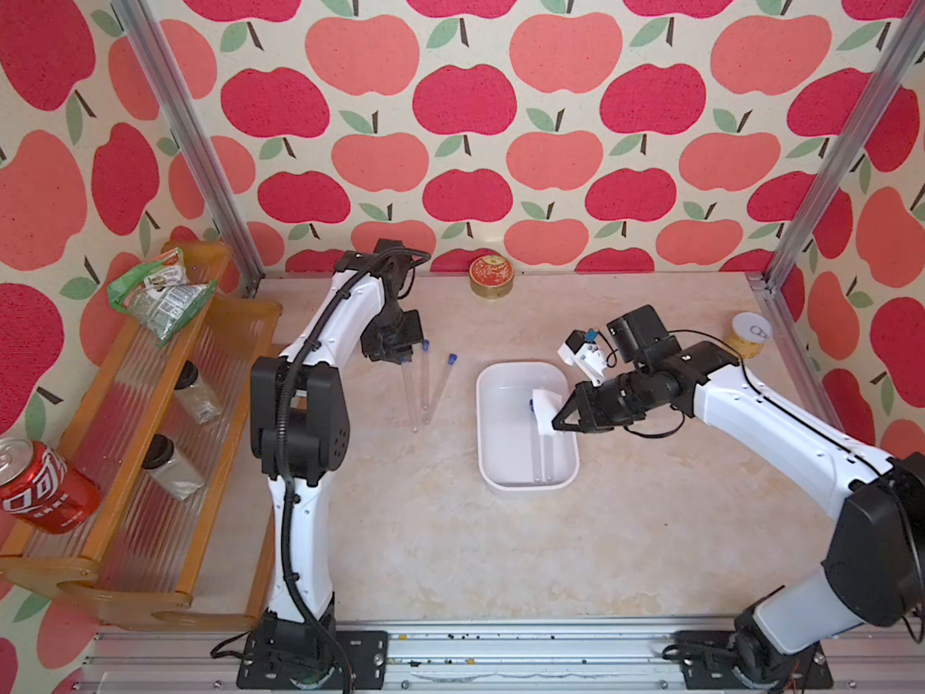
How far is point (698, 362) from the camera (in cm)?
61.4
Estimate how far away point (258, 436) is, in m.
0.586
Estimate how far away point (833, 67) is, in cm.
91.2
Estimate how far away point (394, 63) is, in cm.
91.4
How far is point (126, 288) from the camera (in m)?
0.773
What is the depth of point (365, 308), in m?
0.687
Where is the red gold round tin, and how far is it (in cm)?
(491, 276), 117.7 cm
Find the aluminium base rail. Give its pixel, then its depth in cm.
(538, 691), 73.7 cm
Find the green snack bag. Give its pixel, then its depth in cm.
(158, 293), 74.4 cm
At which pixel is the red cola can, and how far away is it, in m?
(30, 479), 0.516 m
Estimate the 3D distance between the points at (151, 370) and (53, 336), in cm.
11.6
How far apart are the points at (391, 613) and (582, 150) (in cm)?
85.7
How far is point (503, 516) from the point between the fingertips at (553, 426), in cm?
19.0
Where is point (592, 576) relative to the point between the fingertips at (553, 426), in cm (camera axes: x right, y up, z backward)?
6.2, -23.2, -1.8
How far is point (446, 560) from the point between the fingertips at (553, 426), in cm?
27.0
